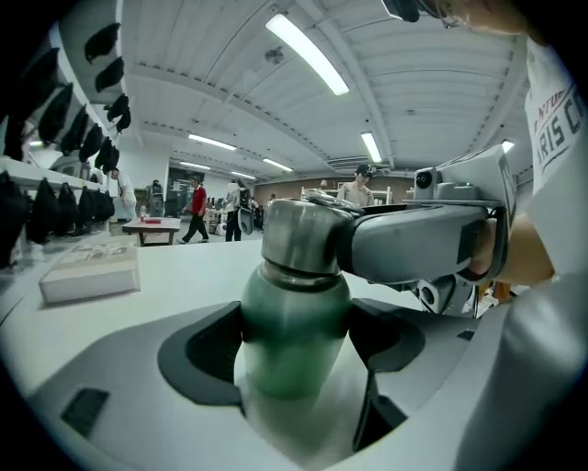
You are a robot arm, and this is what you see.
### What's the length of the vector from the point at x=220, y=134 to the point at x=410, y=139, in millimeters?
4622 millimeters

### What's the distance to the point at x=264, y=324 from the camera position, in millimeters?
81 millimeters

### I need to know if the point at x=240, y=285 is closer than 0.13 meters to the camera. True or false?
False

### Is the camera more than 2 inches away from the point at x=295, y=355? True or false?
True

